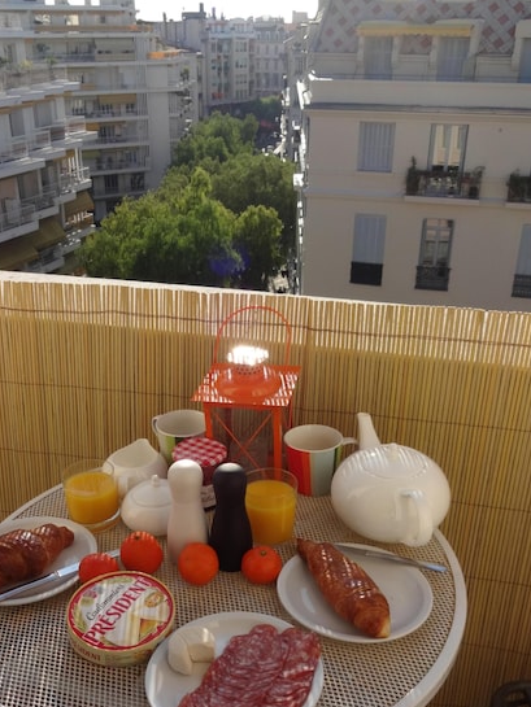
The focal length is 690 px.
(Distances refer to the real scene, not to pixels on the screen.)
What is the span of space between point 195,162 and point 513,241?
17.2 metres

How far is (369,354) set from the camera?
4.46 feet

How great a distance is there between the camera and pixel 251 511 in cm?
107

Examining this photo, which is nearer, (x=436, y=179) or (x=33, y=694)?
(x=33, y=694)

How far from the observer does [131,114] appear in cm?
2651

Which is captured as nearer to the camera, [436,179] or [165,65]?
[436,179]

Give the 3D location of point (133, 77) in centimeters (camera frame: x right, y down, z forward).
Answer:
(-494, -1021, 2609)

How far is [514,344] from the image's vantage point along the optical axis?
1297 millimetres

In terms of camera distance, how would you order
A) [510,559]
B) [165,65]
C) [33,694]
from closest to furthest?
[33,694] < [510,559] < [165,65]

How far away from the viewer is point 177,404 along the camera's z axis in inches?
58.1

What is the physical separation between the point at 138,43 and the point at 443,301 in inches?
769

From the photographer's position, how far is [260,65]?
52.8m

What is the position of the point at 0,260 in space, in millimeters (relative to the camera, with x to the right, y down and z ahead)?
(-6220, -2182, 16053)

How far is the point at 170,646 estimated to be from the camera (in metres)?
0.84

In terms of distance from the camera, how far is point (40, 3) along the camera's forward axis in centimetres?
2889

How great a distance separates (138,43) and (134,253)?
47.6 feet

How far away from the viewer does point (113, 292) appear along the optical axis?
145 cm

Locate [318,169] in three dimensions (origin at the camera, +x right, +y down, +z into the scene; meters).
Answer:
(0.79, -2.75, 10.60)

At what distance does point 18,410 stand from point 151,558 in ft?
2.31

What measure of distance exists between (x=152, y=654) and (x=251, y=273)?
16.8m

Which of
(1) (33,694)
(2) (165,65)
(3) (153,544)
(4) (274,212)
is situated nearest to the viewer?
(1) (33,694)

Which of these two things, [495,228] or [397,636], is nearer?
[397,636]

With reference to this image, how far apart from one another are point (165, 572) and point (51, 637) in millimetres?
196
